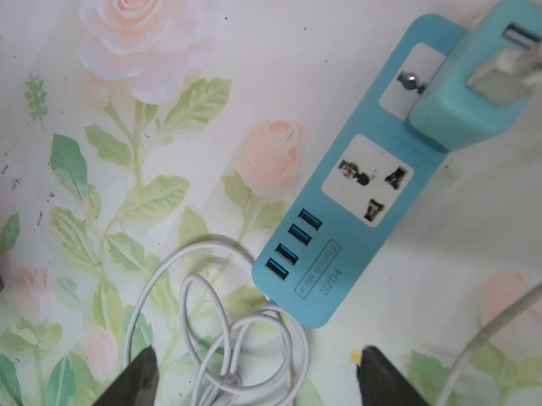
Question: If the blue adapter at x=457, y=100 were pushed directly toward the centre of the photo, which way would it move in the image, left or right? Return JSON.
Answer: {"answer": "left"}

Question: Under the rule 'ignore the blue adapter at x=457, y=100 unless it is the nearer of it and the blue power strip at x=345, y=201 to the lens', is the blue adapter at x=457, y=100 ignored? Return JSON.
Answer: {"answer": "no"}

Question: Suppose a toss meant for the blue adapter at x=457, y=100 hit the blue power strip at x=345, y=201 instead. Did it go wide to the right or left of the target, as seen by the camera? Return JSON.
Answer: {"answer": "left"}

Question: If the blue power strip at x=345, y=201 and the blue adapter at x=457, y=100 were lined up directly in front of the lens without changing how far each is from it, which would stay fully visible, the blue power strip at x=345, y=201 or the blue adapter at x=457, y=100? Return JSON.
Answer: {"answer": "the blue adapter"}

